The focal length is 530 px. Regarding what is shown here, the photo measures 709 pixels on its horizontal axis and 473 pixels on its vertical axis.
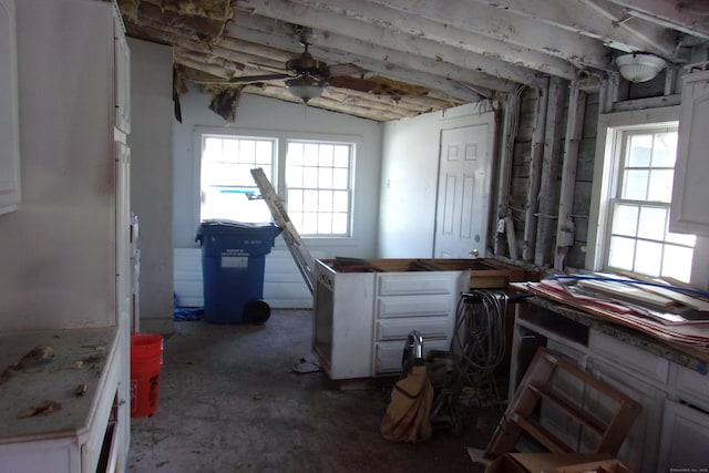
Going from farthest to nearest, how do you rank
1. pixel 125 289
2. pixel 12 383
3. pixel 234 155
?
pixel 234 155 > pixel 125 289 > pixel 12 383

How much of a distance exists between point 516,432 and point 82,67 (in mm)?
2789

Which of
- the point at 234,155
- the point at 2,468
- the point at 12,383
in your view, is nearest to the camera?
the point at 2,468

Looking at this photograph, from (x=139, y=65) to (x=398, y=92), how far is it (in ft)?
8.16

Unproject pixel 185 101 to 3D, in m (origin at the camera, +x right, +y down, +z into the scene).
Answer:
(-2.02, -1.62, 6.37)

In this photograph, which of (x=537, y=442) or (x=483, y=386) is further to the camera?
(x=483, y=386)

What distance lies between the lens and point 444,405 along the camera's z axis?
345cm

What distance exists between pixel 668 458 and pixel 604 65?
2308mm

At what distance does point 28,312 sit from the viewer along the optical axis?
86.5 inches

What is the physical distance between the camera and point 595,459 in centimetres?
219

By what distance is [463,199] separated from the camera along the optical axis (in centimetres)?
528

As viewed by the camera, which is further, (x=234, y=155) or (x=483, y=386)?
(x=234, y=155)

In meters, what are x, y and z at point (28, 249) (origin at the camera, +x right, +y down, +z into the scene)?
(-1.33, 0.05, 2.17)

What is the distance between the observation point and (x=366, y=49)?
4.12 meters

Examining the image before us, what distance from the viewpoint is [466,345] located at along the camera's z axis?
3639mm

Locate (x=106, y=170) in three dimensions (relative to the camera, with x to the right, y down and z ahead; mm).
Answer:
(-1036, -278, 2227)

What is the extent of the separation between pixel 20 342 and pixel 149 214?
299 cm

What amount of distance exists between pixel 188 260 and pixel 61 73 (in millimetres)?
4227

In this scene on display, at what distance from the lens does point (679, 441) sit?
219 centimetres

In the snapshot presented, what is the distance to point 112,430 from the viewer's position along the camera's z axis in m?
2.18

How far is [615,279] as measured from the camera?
120 inches

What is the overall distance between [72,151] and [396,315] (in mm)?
2475

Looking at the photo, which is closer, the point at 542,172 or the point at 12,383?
the point at 12,383
